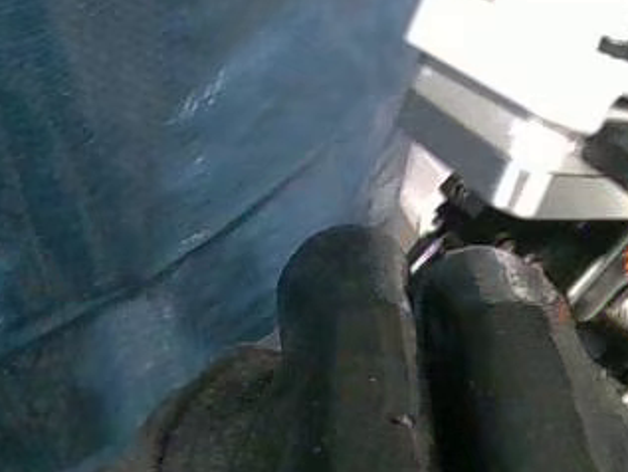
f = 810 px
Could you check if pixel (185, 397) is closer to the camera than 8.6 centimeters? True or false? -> false
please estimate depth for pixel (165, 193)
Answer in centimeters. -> roughly 28.9 centimeters
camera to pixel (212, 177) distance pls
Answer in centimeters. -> roughly 30.9 centimeters
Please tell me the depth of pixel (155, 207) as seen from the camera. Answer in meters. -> roughly 0.290 meters
